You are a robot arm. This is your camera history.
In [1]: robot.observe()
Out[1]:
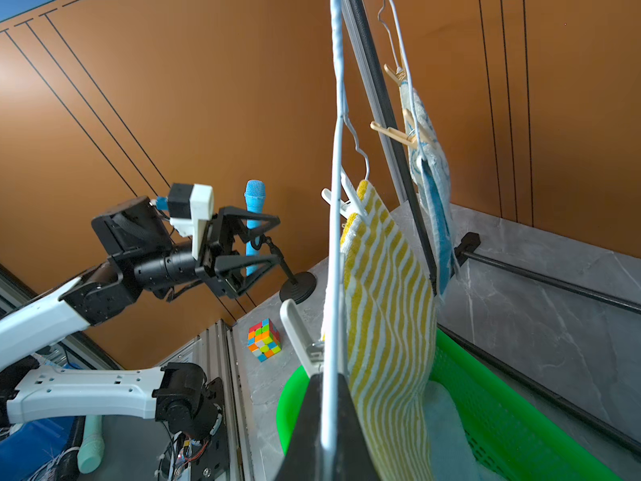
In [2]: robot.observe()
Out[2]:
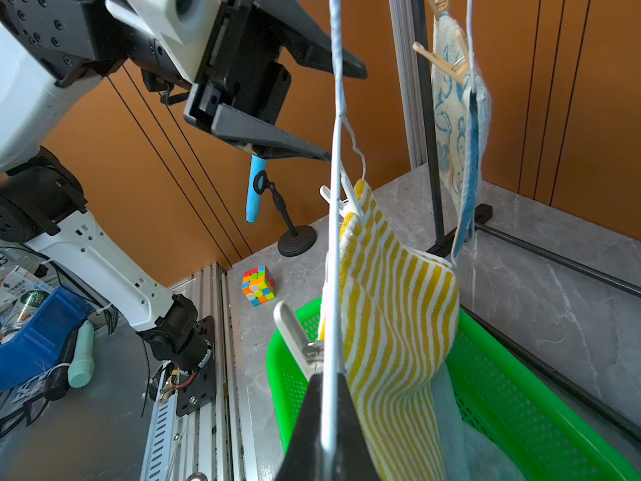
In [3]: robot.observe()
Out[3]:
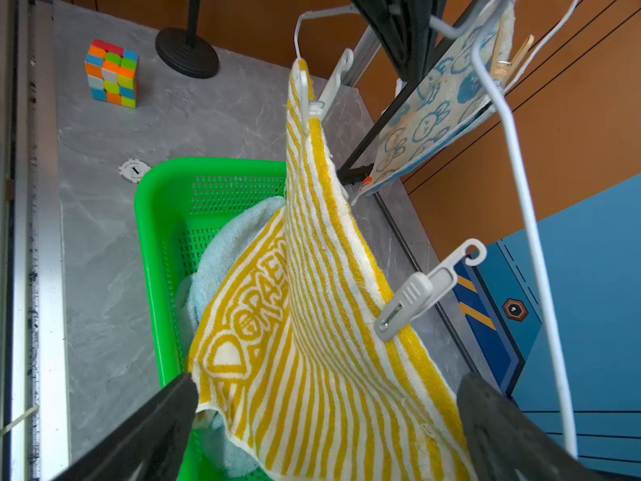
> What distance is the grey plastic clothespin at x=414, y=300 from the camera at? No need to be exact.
15 centimetres
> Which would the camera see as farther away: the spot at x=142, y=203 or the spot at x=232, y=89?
the spot at x=232, y=89
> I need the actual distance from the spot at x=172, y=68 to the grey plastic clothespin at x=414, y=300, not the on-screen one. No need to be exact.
60 centimetres
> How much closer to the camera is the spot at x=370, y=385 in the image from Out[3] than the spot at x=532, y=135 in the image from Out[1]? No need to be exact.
30 centimetres
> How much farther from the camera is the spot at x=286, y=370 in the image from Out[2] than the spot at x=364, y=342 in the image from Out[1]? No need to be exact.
20 centimetres
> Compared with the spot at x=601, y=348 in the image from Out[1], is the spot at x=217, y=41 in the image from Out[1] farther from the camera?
yep
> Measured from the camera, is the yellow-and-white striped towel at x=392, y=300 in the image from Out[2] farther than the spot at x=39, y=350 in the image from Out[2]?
nope
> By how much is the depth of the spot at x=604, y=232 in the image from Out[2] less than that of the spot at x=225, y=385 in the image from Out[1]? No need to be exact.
16 centimetres
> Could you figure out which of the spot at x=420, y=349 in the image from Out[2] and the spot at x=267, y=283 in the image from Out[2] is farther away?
the spot at x=267, y=283 in the image from Out[2]
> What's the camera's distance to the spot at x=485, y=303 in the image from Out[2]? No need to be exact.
45 centimetres
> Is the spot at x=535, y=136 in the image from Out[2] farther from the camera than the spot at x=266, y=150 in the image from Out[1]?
nope
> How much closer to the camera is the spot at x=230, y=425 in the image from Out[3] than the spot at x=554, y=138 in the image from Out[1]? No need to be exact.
18 centimetres
